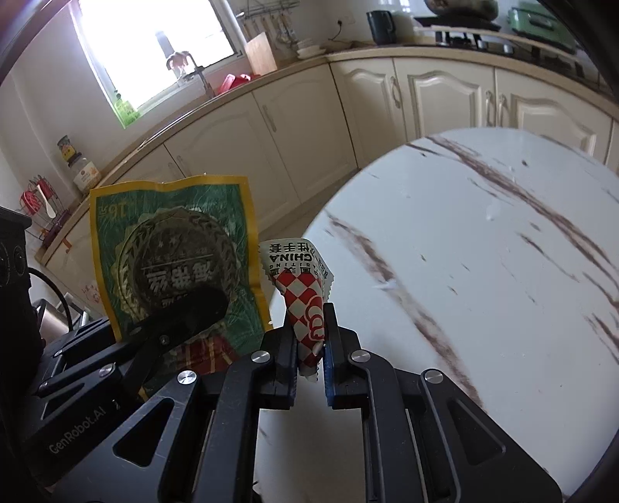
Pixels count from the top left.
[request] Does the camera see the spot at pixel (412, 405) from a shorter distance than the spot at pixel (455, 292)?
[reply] Yes.
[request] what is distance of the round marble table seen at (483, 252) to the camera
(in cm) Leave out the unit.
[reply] 13.2
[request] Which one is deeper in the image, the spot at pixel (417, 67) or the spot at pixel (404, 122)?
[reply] spot at pixel (404, 122)
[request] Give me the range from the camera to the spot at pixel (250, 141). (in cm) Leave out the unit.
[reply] 97.1
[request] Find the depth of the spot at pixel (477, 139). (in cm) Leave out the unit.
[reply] 21.9
